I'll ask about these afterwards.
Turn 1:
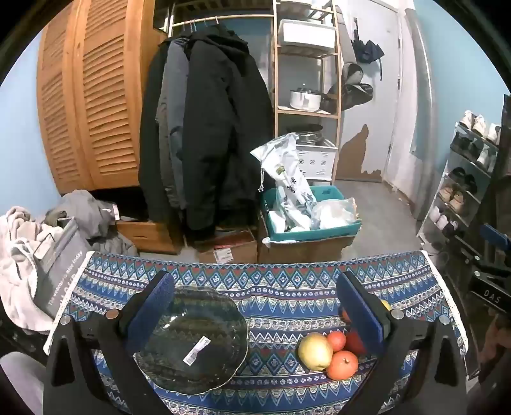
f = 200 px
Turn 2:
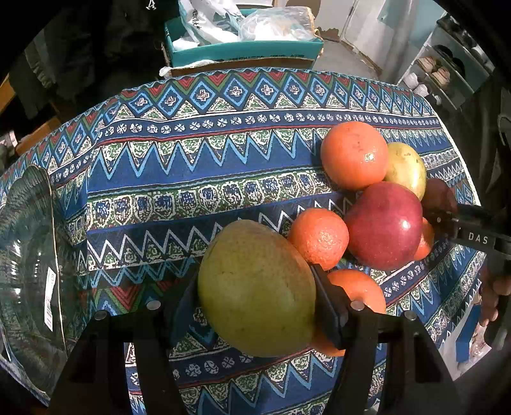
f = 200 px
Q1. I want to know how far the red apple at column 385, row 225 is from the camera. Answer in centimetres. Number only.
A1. 11.1

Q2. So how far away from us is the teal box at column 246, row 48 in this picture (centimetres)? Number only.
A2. 28.5

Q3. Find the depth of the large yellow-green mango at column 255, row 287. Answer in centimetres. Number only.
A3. 7.8

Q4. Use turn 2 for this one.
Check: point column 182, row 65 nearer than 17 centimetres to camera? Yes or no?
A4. No

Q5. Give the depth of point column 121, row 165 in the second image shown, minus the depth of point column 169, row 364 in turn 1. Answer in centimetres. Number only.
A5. -14.8

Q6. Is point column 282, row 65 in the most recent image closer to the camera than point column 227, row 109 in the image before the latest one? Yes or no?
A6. Yes

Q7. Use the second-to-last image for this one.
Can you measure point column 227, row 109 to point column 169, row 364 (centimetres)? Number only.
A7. 70.6

